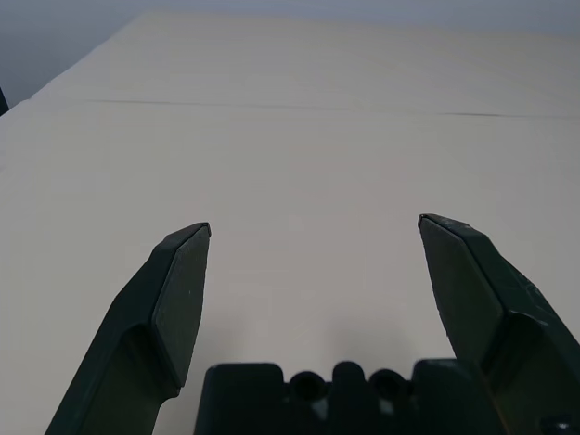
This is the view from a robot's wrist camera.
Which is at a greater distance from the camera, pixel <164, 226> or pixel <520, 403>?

Pixel <164, 226>

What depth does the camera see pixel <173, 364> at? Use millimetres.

83 millimetres

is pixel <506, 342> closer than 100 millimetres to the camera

Yep

